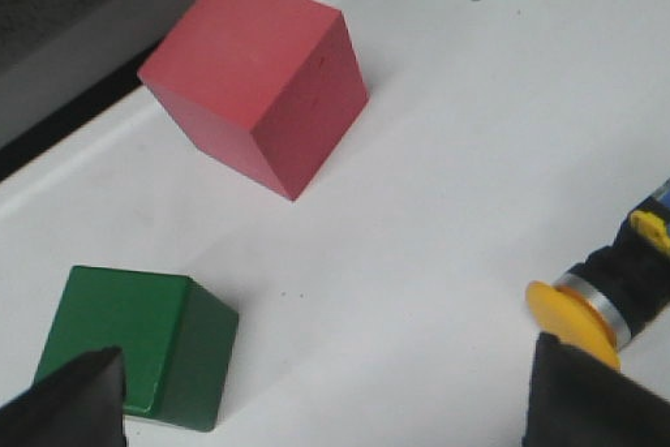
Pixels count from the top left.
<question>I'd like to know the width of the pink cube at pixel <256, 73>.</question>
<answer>81 mm</answer>
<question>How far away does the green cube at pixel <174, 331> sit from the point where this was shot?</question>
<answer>217 mm</answer>
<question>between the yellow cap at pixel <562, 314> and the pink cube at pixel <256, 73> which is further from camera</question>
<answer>The pink cube</answer>
